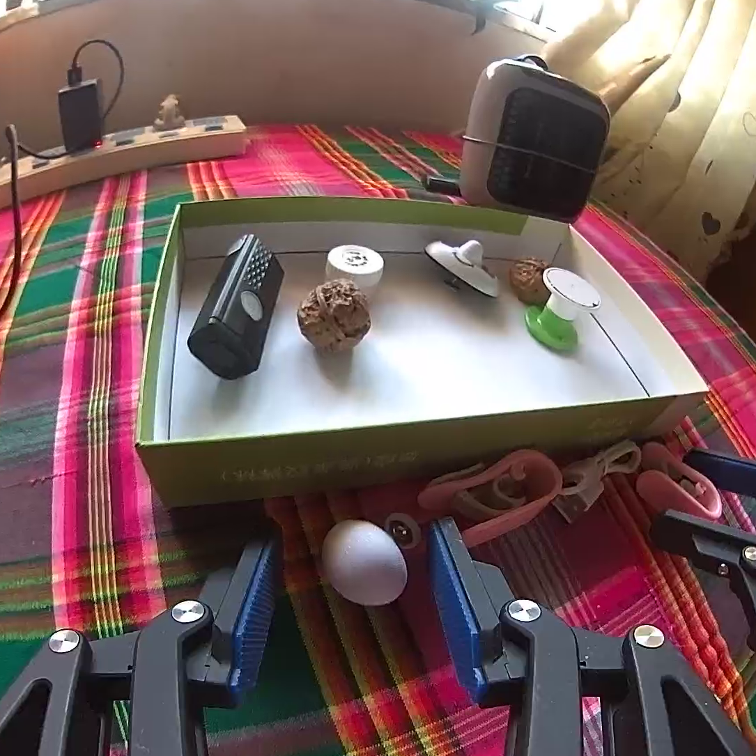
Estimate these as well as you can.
### If you subtract the horizontal image position of the white egg at [364, 563] from that of the green-footed spool, measured from the left edge, is the result positive?
Yes

### Hauling the white egg at [364, 563] over to the green-footed spool, which side of the white egg at [364, 563] is the leading side, left or right?
Right

### Does reaching the green-footed spool with the camera take a longer move than reaching the white egg at [364, 563]?
Yes

### After exchanging the positions of the white egg at [364, 563] and the green-footed spool, would the camera see the green-footed spool as the more distant of the two?
No

